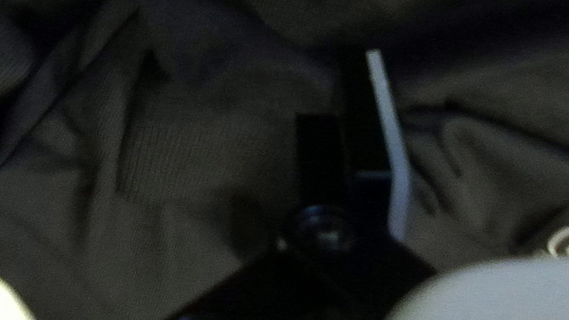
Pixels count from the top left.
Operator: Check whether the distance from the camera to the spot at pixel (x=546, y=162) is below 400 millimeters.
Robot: Yes.
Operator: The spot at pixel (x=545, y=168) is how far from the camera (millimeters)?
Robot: 203 millimeters.
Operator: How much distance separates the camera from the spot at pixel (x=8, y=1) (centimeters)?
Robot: 17 centimeters.
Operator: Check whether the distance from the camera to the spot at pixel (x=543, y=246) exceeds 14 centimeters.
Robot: Yes.
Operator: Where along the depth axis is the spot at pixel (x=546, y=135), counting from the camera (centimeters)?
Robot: 20 centimeters.
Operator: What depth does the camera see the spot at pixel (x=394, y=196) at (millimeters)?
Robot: 110 millimeters.
